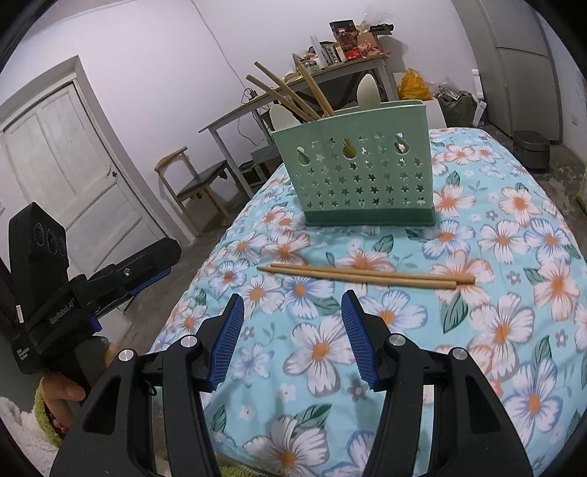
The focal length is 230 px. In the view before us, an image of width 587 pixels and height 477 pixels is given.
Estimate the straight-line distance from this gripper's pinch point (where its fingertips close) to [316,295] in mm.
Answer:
107

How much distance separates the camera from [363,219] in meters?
0.281

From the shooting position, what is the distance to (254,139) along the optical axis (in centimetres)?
212.1

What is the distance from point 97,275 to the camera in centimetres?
8.5

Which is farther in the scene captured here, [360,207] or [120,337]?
[120,337]

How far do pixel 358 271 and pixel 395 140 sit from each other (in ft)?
0.464

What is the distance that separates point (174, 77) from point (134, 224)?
142.7 centimetres

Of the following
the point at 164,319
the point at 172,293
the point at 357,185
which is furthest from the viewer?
the point at 172,293

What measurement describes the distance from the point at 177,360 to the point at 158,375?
1.1 cm

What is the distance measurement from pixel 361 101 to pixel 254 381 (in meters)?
0.303

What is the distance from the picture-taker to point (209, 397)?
17.7cm

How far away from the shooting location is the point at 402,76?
58.66 inches

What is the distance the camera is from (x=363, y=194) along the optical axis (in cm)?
25.6

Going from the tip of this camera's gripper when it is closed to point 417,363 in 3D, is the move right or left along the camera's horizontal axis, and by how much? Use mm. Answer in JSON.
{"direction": "right", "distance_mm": 43}

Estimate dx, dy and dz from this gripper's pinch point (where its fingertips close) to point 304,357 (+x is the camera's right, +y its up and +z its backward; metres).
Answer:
(0.011, -0.065, -0.053)

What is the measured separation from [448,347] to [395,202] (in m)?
0.172

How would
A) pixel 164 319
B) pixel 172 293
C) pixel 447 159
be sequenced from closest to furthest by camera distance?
pixel 447 159
pixel 164 319
pixel 172 293

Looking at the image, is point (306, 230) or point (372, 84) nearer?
point (372, 84)

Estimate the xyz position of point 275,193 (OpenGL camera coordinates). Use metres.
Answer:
(-0.030, 0.098, -0.451)

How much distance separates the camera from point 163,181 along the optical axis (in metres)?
1.448

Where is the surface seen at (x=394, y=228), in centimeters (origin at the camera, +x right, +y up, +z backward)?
(12.6, 1.7, -25.4)

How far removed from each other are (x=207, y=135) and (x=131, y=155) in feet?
2.627

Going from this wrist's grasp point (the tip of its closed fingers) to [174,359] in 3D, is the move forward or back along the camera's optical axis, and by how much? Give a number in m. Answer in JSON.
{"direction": "back", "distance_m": 0.066}

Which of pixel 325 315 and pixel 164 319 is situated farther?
pixel 164 319

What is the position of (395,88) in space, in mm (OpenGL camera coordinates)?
(915, 1341, -1482)

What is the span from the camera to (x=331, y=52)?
1014 mm

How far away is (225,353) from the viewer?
8.3cm
